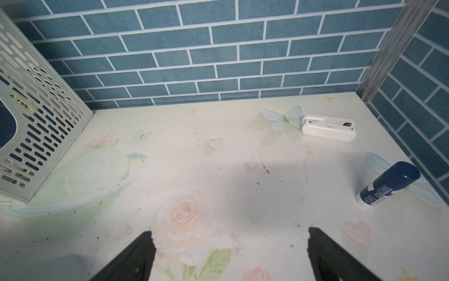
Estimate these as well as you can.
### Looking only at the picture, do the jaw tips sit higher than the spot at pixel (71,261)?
Yes

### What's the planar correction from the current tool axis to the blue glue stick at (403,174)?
Right: 22.3 cm; down: 3.1 cm

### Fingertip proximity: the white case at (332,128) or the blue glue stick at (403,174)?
The blue glue stick

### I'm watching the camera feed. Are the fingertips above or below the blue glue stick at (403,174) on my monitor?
Below

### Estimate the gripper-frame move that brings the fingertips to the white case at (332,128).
Right: 22.7 cm; down: 3.3 cm; forward: 26.1 cm

